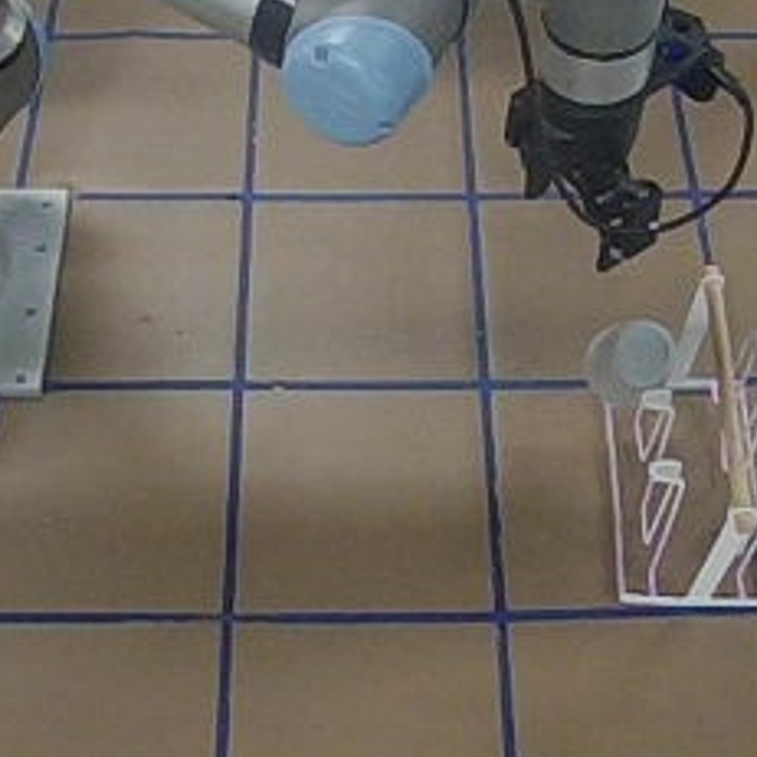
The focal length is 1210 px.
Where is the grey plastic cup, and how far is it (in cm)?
(630, 358), 101.3 cm
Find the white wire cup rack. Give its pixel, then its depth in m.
(693, 496), 1.110 m
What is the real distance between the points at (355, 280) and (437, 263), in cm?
8.7
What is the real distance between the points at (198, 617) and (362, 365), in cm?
30.1
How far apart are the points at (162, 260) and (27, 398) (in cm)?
20.5
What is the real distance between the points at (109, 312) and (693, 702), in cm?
67.1
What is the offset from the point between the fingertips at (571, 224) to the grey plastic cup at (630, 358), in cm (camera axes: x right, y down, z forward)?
5.7, 10.5, 4.1
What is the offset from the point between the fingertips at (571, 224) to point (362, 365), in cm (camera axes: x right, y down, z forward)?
-16.7, 9.9, 21.6
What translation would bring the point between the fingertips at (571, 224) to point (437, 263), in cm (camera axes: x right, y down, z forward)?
-8.9, -1.0, 27.7
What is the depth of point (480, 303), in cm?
122.5
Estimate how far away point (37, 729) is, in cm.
101.0
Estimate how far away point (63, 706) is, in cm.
102.5
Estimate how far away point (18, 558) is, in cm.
108.9
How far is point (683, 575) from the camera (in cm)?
106.9
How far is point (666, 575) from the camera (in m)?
1.07
